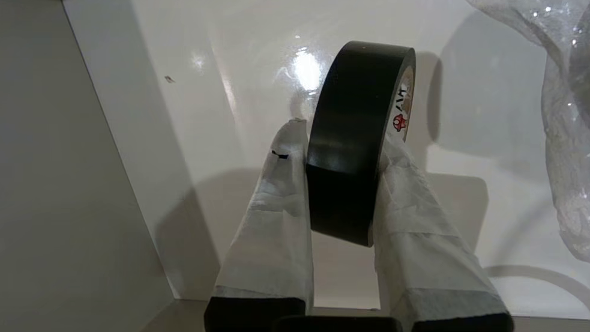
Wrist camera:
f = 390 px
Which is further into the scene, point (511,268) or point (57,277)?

point (57,277)

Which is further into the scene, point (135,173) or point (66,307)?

point (135,173)

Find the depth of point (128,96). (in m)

0.285

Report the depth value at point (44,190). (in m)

0.254

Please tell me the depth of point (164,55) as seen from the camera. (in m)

0.261

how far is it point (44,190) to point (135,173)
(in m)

0.065

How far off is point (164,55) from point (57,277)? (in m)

0.160

